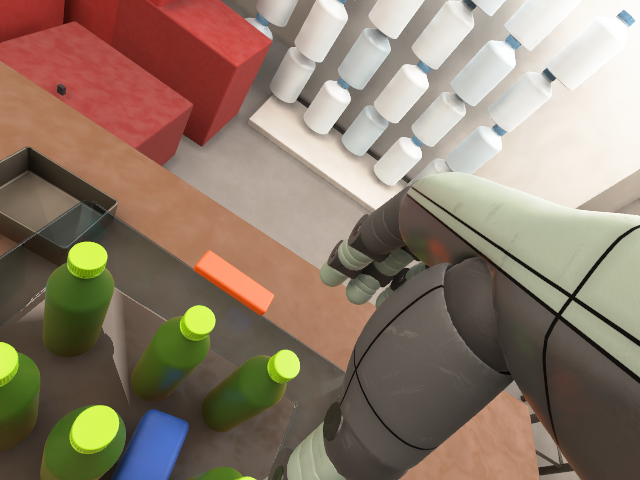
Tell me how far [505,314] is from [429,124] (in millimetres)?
2451

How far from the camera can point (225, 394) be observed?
1.307 feet

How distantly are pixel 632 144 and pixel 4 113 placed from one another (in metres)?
3.09

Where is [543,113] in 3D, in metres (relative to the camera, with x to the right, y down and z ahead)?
(1.435, -0.812, 2.388)

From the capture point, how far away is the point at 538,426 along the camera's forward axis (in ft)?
7.05

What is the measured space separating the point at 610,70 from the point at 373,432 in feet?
9.31

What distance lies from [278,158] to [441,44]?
1.10m

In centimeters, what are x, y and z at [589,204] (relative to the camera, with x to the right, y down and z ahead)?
(242.8, -32.0, 335.1)

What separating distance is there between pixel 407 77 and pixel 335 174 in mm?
696

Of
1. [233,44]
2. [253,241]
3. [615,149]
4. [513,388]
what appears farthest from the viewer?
[615,149]

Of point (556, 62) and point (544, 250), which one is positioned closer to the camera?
point (544, 250)

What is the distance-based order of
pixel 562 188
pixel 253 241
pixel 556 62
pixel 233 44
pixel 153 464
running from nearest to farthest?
pixel 153 464 < pixel 253 241 < pixel 233 44 < pixel 556 62 < pixel 562 188

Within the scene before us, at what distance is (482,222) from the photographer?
0.10m

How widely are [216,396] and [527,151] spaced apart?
2.76 m

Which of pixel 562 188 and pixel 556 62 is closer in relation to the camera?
pixel 556 62

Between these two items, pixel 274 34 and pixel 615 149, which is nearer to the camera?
pixel 615 149

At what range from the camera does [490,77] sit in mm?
1998

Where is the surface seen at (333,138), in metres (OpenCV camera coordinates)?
(0.095, -0.715, 2.619)

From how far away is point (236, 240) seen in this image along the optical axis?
637 mm

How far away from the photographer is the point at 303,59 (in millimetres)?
2292

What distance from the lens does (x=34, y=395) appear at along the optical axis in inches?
11.22

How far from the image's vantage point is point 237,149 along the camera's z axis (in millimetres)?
2086

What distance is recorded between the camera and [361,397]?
0.10 meters
